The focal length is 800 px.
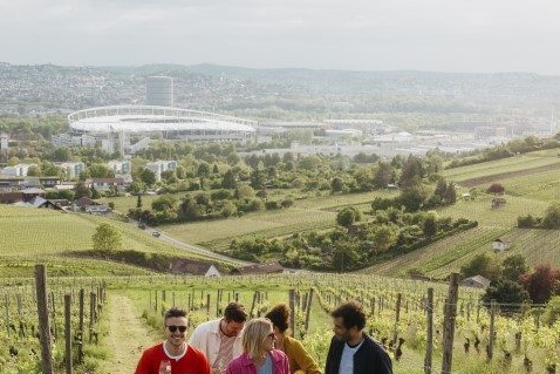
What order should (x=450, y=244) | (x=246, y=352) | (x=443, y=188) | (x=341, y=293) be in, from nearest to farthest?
(x=246, y=352)
(x=341, y=293)
(x=450, y=244)
(x=443, y=188)

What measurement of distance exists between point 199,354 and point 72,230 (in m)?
61.0

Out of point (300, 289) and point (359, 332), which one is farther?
point (300, 289)

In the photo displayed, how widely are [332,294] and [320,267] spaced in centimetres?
2864

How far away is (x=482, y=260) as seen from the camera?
56580mm

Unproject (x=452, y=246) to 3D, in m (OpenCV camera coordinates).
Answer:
(13.48, 4.69, 62.55)

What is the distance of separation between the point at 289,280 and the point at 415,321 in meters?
24.8

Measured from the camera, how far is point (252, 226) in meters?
74.9

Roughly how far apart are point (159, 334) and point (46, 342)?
1231 cm

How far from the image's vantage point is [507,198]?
75919mm

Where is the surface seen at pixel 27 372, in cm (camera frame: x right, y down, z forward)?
(-229, 168, 706)

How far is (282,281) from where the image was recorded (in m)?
42.7

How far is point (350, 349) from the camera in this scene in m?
5.62

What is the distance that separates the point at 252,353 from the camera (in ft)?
17.7

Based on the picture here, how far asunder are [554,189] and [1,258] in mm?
51952

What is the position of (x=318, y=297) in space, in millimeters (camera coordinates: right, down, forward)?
(1574, 4568, 32853)

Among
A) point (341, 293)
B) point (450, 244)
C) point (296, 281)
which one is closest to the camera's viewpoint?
point (341, 293)

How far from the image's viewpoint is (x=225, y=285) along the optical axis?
3995 centimetres

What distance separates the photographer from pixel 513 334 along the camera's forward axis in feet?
55.3

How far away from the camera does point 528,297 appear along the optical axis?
4409 centimetres

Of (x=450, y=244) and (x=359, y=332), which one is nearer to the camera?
(x=359, y=332)

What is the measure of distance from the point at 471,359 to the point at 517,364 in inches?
35.6

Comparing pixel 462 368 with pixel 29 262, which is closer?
pixel 462 368
